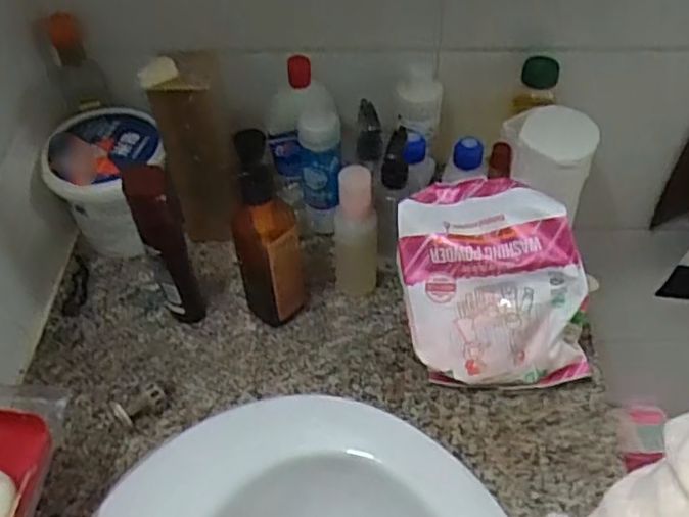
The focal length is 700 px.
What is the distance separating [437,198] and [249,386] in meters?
0.277

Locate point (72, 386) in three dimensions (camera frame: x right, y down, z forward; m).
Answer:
(-0.288, 0.136, 0.741)

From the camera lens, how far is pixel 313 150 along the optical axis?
0.806 m

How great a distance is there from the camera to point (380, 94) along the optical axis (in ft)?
2.730

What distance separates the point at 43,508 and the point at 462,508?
390 mm

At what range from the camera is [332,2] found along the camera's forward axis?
2.782 ft

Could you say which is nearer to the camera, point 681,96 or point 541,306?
point 541,306

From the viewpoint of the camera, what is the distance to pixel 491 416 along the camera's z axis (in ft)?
2.325

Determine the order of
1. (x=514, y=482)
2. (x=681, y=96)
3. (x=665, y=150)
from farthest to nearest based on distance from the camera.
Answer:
(x=665, y=150), (x=681, y=96), (x=514, y=482)

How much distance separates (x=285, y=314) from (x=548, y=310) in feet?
0.894

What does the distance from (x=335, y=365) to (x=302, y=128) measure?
10.53 inches

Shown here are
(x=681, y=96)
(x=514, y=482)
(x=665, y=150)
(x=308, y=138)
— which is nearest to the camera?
(x=514, y=482)

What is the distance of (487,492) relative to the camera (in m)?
0.653

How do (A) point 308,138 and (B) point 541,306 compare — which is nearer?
(B) point 541,306

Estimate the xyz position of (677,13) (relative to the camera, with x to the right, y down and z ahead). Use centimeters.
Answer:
(38.2, -28.1, 80.4)

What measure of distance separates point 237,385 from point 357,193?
0.239m

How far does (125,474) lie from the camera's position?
2.188ft

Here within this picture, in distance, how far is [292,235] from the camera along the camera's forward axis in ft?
2.318

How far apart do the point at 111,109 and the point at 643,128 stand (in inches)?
30.26

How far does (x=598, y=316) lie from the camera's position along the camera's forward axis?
118.5cm

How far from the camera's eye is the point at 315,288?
33.11 inches

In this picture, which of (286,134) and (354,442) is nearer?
(354,442)

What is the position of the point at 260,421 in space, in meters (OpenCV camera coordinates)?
(-0.085, 0.164, 0.705)
